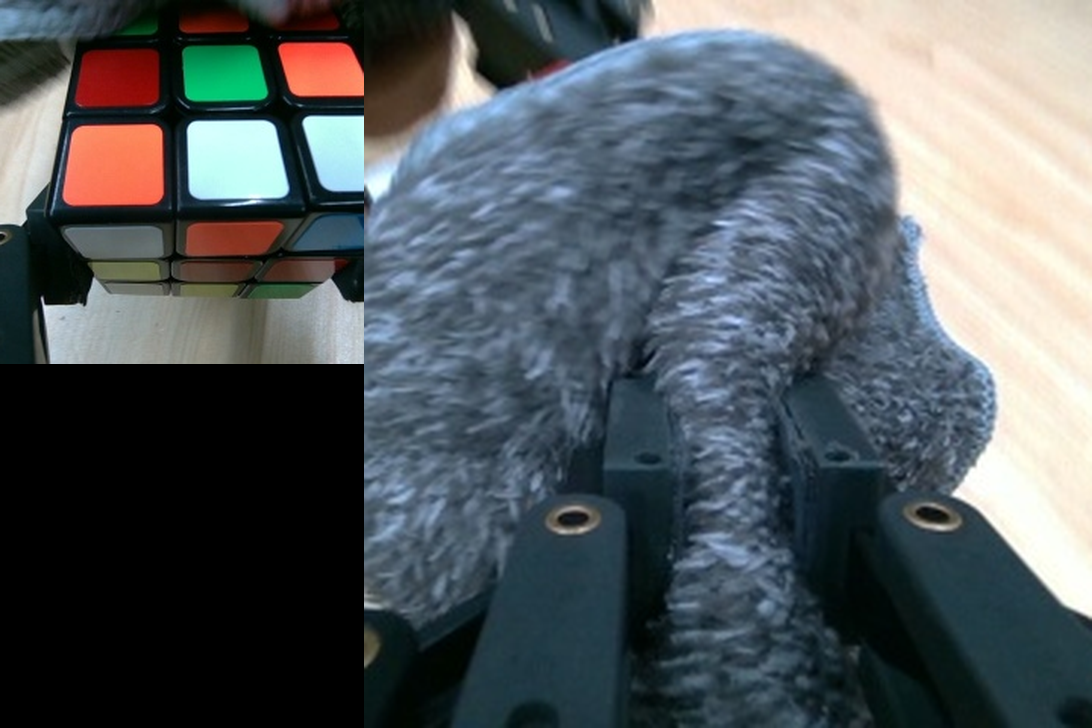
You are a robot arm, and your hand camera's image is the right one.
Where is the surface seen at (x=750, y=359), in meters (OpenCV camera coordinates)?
(0.003, -0.001, 0.091)

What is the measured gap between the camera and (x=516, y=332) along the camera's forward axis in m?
0.085

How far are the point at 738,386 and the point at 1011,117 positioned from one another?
0.341 meters

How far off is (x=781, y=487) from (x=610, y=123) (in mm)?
52

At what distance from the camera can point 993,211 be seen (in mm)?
311

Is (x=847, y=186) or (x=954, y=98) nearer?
(x=847, y=186)

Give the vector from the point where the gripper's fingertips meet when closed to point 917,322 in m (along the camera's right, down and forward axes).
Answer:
(0.035, -0.013, 0.004)

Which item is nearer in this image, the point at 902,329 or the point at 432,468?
the point at 432,468

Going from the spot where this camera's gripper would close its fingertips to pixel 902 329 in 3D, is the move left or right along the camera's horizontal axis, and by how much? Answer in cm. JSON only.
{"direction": "right", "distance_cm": 3.2}

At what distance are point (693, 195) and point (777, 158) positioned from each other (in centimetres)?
1.4

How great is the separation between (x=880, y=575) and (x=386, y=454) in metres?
0.063

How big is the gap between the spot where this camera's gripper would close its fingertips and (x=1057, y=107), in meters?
0.352

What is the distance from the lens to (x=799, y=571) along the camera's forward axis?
81 millimetres

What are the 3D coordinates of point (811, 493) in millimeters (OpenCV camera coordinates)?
(10, 15, 79)

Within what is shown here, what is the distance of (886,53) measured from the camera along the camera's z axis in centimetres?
39.8

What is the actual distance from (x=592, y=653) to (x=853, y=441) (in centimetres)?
4.2

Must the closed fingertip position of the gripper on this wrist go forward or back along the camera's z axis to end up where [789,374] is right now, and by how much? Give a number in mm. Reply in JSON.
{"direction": "back", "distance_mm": 18}

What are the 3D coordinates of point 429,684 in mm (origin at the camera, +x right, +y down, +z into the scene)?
(-28, 30, 60)

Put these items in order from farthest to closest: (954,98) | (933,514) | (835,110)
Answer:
(954,98) → (835,110) → (933,514)

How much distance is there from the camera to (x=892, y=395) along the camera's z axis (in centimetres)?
10.8

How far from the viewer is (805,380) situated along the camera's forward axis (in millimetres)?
96

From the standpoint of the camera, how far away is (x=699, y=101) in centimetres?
8.7

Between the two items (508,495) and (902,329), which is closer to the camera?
(508,495)

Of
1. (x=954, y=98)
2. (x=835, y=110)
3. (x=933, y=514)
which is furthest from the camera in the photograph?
(x=954, y=98)

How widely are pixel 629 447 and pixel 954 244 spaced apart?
0.815 ft

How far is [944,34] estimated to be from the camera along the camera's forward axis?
42.0 centimetres

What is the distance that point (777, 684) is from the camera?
0.243ft
